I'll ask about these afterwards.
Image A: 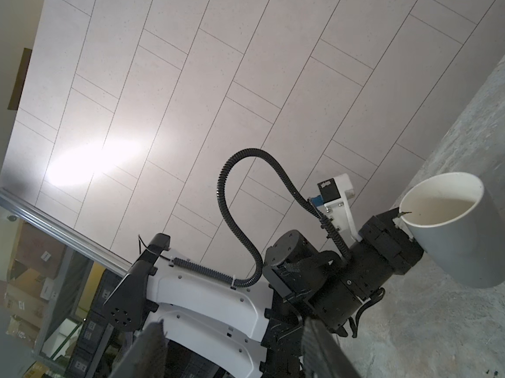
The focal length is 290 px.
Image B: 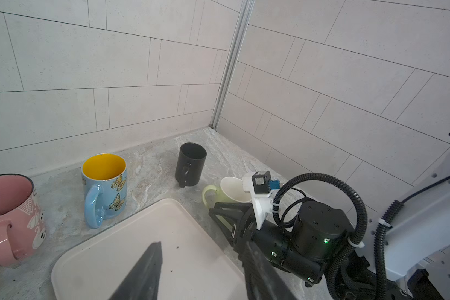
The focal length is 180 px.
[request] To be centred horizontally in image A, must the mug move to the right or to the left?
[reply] left
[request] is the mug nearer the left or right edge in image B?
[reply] left
